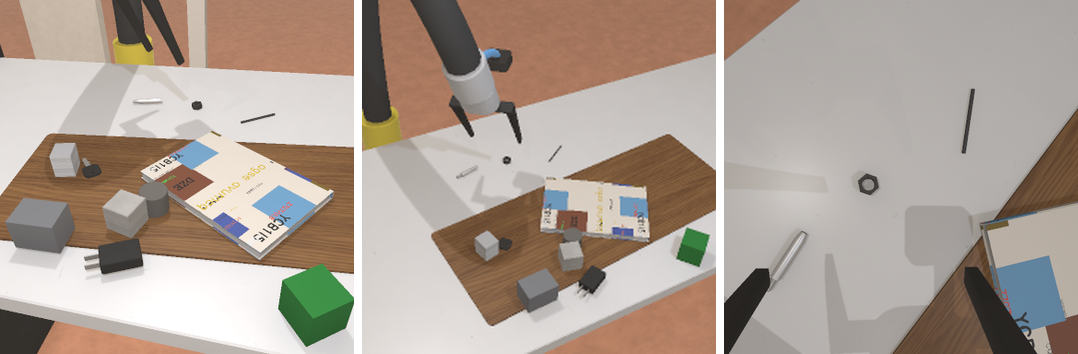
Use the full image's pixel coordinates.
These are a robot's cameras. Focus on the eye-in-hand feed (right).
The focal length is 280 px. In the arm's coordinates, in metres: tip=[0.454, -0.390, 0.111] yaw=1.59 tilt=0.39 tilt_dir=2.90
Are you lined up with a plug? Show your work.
Plug: at (786, 259)
Going straight down, the gripper lands at: (862, 246)
Offset right in the picture ~ -0.060 m
Offset up in the picture ~ -0.007 m
Picture right, in the arm's axes = (cos(yaw), sin(yaw)) = (cos(1.59), sin(1.59)) = (-0.019, 1.000)
Picture up, in the arm's axes = (-sin(yaw), cos(yaw)) = (-1.000, -0.019)
Move = offset right * picture right + offset up * picture up = -0.060 * (-0.019, 1.000) + (-0.007) * (-1.000, -0.019) = (0.008, -0.060) m
Goal = tip + move = (0.454, -0.390) + (0.008, -0.060) = (0.462, -0.450) m
Distance to move = sqrt(0.008**2 + (-0.060)**2) = 0.061 m
Lined up (within 0.02 m)? 0.061 >= 0.02, so no
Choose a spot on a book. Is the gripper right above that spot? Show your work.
Book: at (1064, 274)
Going straight down, the gripper lands at: (862, 246)
Offset right in the picture ~ 0.169 m
Offset up in the picture ~ -0.024 m
Picture right, in the arm's axes = (cos(yaw), sin(yaw)) = (cos(1.59), sin(1.59)) = (-0.019, 1.000)
Picture up, in the arm's axes = (-sin(yaw), cos(yaw)) = (-1.000, -0.019)
Move = offset right * picture right + offset up * picture up = 0.169 * (-0.019, 1.000) + (-0.024) * (-1.000, -0.019) = (0.021, 0.169) m
Goal = tip + move = (0.454, -0.390) + (0.021, 0.169) = (0.475, -0.221) m
Distance to move = sqrt(0.021**2 + 0.169**2) = 0.170 m
Lined up (within 0.02 m)? 0.170 >= 0.02, so no
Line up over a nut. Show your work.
Nut: at (873, 179)
Going straight down, the gripper lands at: (862, 246)
Offset right in the picture ~ 0.008 m
Offset up in the picture ~ 0.057 m
Picture right, in the arm's axes = (cos(yaw), sin(yaw)) = (cos(1.59), sin(1.59)) = (-0.019, 1.000)
Picture up, in the arm's axes = (-sin(yaw), cos(yaw)) = (-1.000, -0.019)
Move = offset right * picture right + offset up * picture up = 0.008 * (-0.019, 1.000) + 0.057 * (-1.000, -0.019) = (-0.057, 0.007) m
Goal = tip + move = (0.454, -0.390) + (-0.057, 0.007) = (0.397, -0.383) m
Distance to move = sqrt((-0.057)**2 + 0.007**2) = 0.057 m
Lined up before moving (within 0.02 m)? 0.057 >= 0.02, so no
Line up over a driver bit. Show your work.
Driver bit: at (968, 121)
Going straight down, the gripper lands at: (862, 246)
Offset right in the picture ~ 0.096 m
Offset up in the picture ~ 0.110 m
Picture right, in the arm's axes = (cos(yaw), sin(yaw)) = (cos(1.59), sin(1.59)) = (-0.019, 1.000)
Picture up, in the arm's axes = (-sin(yaw), cos(yaw)) = (-1.000, -0.019)
Move = offset right * picture right + offset up * picture up = 0.096 * (-0.019, 1.000) + 0.110 * (-1.000, -0.019) = (-0.112, 0.094) m
Goal = tip + move = (0.454, -0.390) + (-0.112, 0.094) = (0.342, -0.296) m
Distance to move = sqrt((-0.112)**2 + 0.094**2) = 0.146 m
Lined up before moving (within 0.02 m)? 0.146 >= 0.02, so no
